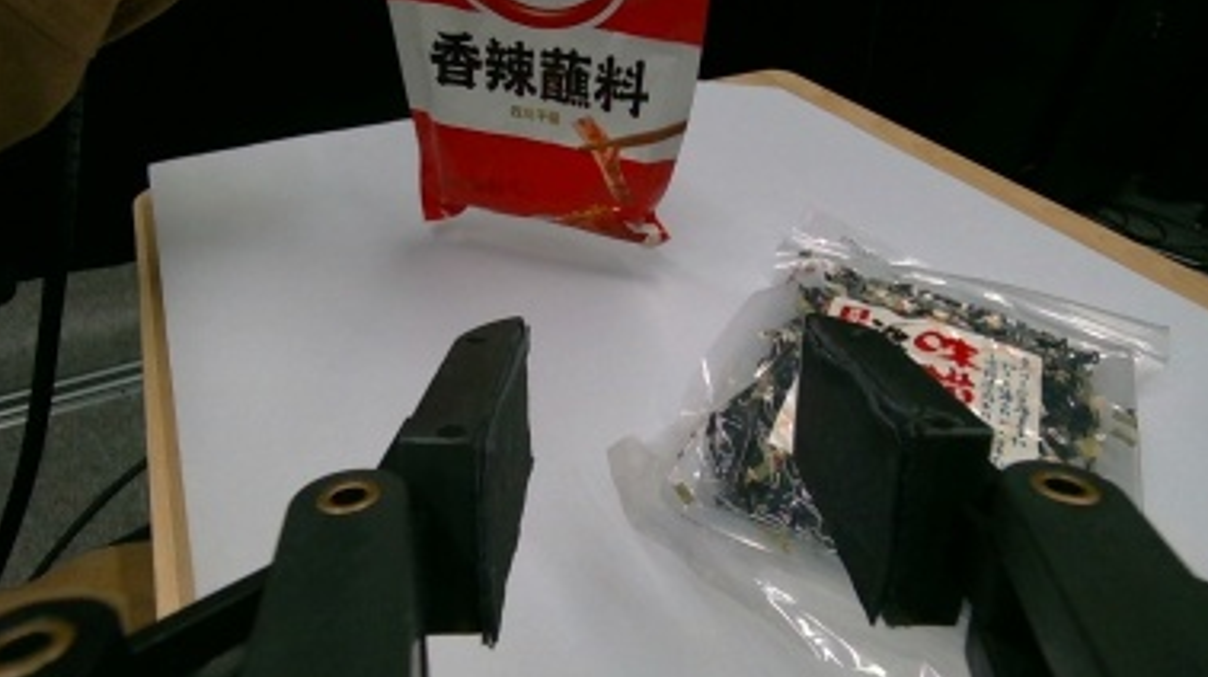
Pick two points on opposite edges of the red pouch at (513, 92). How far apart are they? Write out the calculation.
Actual span: about 14.6 cm
Edge pixels: (407, 92), (691, 92)
Apparent span = 691 - 407 = 284 px
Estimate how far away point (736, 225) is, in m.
0.440
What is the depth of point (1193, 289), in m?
0.425
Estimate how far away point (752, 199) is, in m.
0.465
